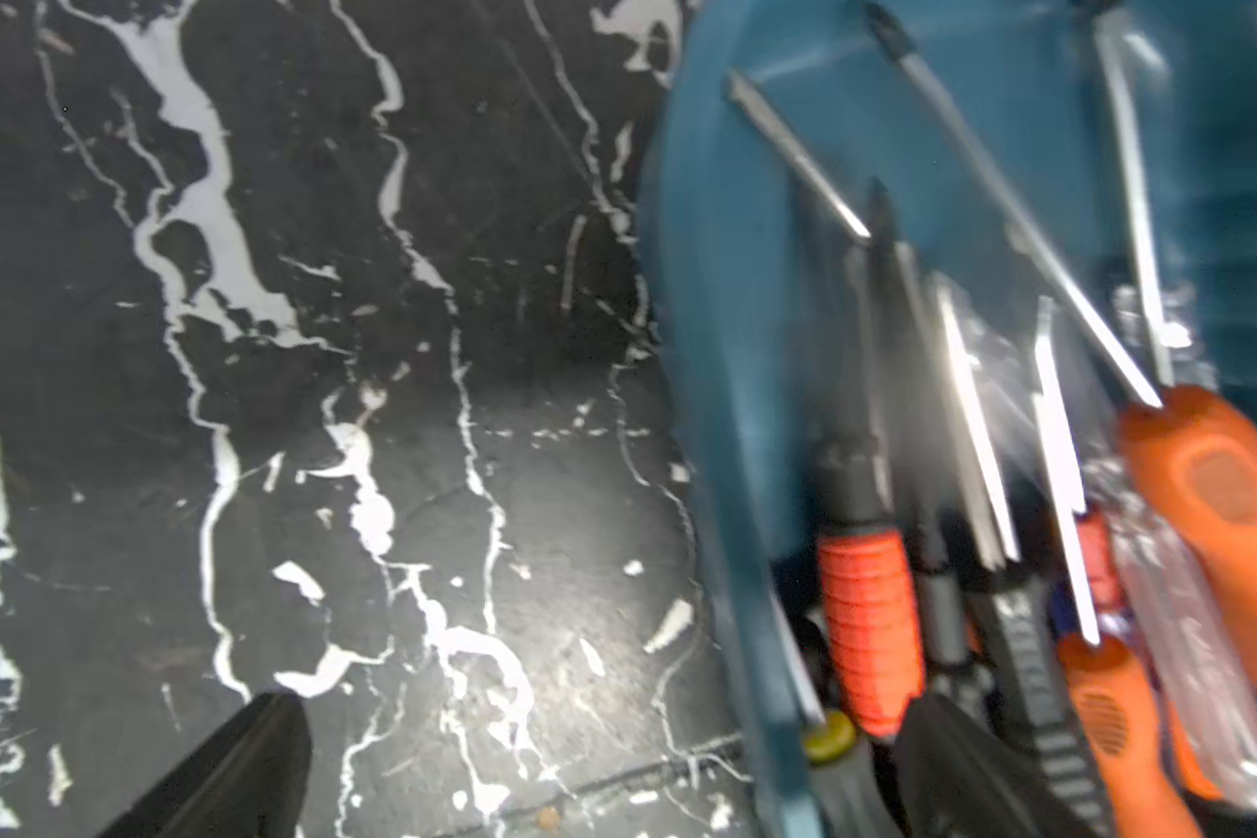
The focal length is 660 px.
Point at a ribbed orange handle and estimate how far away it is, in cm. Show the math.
Pixel: (872, 614)
Endpoints: (828, 639), (917, 629)
Apparent size = sqrt((917 - 828)^2 + (639 - 629)^2) = 90 px
Real size ≈ 1.8 cm
Distance = focal length * real size / apparent size = 660 * 1.8 / 90 = 13.2 cm
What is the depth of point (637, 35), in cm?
14.4
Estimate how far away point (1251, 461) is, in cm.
13.4
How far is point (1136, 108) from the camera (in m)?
0.15
